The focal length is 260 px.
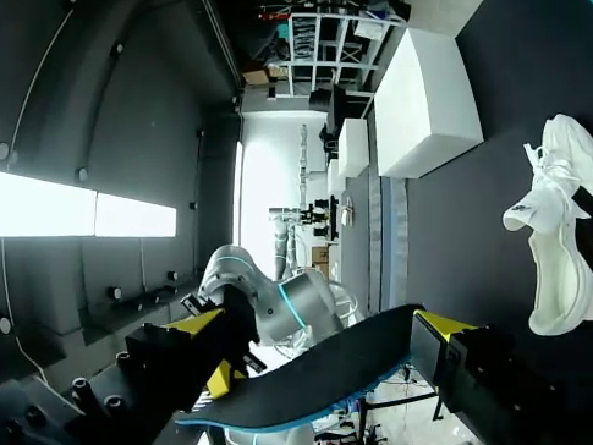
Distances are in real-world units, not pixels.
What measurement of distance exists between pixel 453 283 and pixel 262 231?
14.346ft

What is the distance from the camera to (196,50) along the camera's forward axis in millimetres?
3138

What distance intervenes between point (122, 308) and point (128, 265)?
0.573m

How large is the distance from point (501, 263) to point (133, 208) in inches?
85.48

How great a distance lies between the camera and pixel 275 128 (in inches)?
190.39

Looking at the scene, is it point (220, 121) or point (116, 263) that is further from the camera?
point (220, 121)

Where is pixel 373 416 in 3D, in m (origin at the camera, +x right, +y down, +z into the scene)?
(1.286, 3.500, 3.493)

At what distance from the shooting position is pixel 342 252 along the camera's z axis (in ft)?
8.340

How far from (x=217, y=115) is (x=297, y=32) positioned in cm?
266.5

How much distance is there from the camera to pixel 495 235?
0.400m

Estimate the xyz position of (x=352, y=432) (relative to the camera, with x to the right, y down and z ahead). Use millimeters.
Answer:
(842, 3542, 3179)

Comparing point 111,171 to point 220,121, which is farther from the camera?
point 220,121

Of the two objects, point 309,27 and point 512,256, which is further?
point 309,27

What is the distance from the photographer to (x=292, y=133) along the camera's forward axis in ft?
15.702

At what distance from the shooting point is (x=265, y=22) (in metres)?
2.578

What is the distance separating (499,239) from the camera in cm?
38.8

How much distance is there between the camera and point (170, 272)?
12.753 ft

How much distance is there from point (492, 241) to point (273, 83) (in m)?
5.220

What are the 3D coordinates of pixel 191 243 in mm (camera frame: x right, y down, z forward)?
(-2063, 415, 4721)

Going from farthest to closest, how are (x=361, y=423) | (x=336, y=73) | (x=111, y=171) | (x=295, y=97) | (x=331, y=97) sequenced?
(x=295, y=97), (x=336, y=73), (x=331, y=97), (x=111, y=171), (x=361, y=423)

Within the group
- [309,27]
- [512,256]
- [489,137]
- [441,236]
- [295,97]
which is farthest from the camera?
[295,97]

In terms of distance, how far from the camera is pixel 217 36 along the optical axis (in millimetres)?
3284

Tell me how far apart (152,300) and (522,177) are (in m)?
3.728
